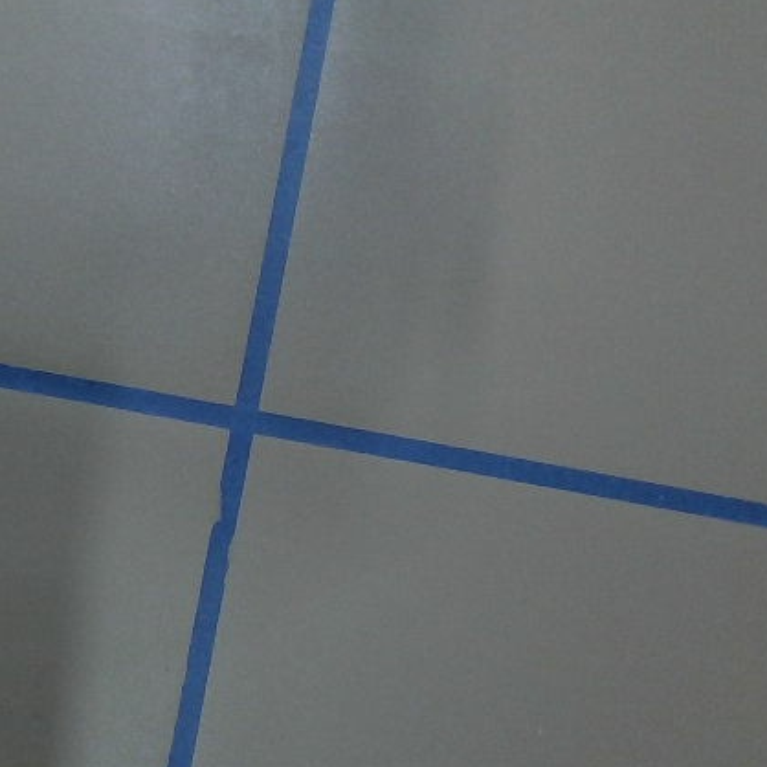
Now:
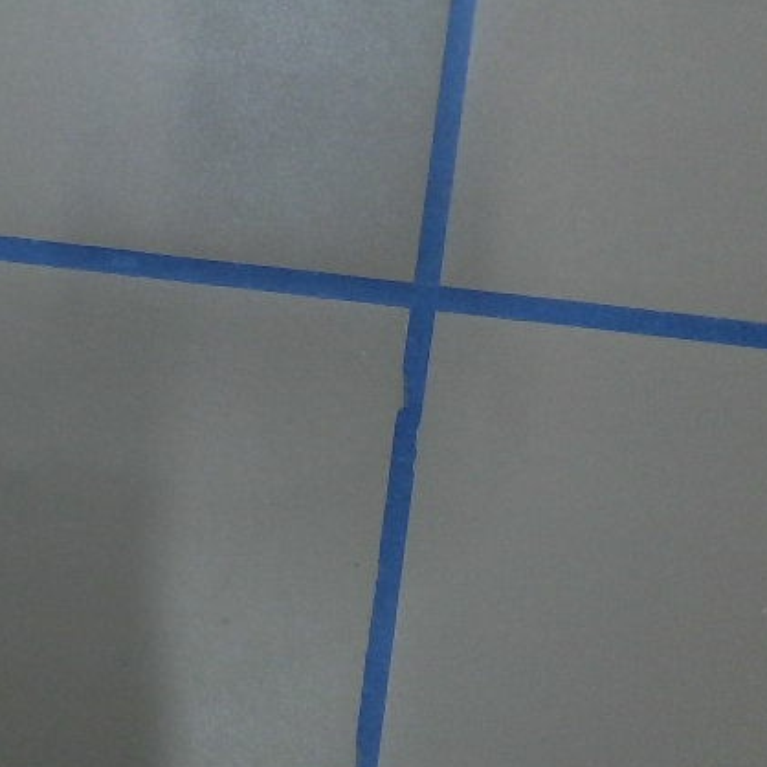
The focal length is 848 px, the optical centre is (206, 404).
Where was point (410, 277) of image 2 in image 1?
[231, 401]
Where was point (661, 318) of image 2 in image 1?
[458, 454]
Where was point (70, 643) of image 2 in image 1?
out of view
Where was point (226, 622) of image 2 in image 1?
[39, 717]
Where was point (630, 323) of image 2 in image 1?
[429, 457]
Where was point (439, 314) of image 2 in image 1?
[256, 437]
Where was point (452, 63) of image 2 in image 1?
[281, 207]
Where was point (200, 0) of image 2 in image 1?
[52, 130]
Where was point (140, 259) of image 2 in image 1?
out of view
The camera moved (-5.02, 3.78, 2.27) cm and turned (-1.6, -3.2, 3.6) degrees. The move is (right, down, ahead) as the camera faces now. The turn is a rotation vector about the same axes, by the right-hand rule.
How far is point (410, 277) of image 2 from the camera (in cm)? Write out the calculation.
In image 1: (231, 401)
Lens distortion: small
Without the rotation = (231, 401) rotated by (1.6, 3.2, -3.6) degrees = (278, 374)
Disparity in x = 278 − 410 = -132 px
Pixels from centre = 278 − 206 = 72 px
Depth = (focal length × move right − pixels from centre × move ahead) / disparity = (848 × (-5.02) − 72 × 2.27) / (-132) = (-4256.96 − 163.44) / (-132) = -4420.4 / (-132) = 33.5 cm
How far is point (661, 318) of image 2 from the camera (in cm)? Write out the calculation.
In image 1: (458, 454)
Lens distortion: small
Without the rotation = (458, 454) rotated by (1.6, 3.2, -3.6) degrees = (512, 413)
Disparity in x = 512 − 661 = -149 px
Pixels from centre = 512 − 206 = 306 px
Depth = (focal length × move right − pixels from centre × move ahead) / disparity = (848 × (-5.02) − 306 × 2.27) / (-149) = (-4256.96 − 694.62) / (-149) = -4951.58 / (-149) = 33.2 cm
